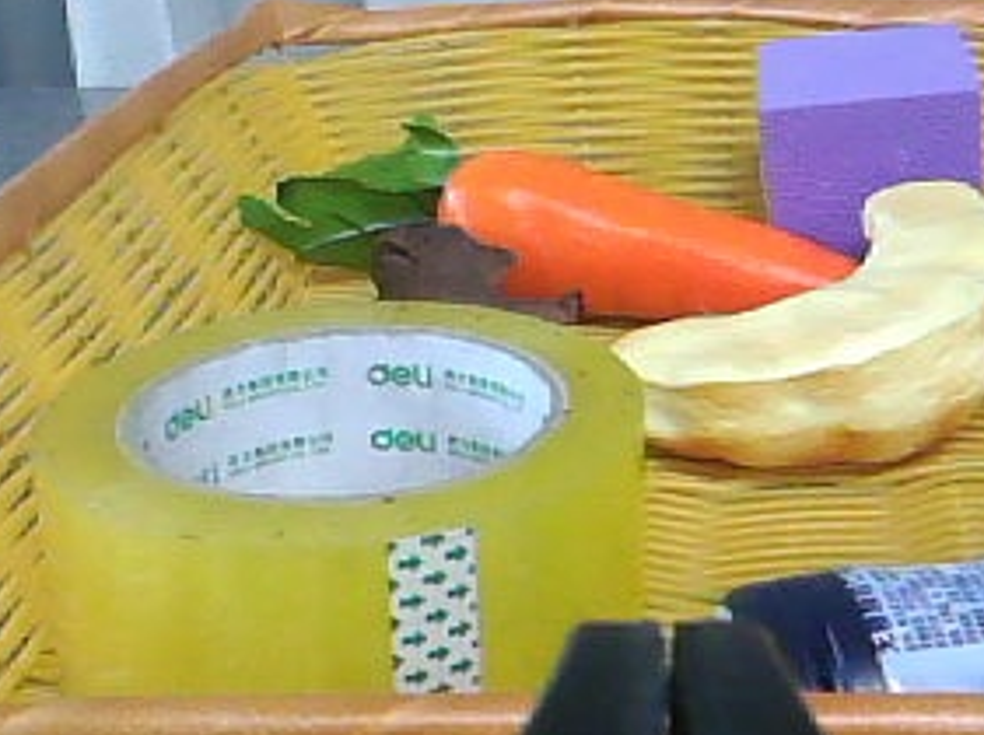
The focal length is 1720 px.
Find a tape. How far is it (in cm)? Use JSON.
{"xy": [236, 558], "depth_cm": 26.2}
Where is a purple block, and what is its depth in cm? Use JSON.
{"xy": [866, 106], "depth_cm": 45.0}
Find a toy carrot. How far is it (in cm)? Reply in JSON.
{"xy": [649, 253], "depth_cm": 45.0}
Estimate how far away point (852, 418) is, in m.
0.37
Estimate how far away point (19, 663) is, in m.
0.31
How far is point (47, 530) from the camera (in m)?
0.29
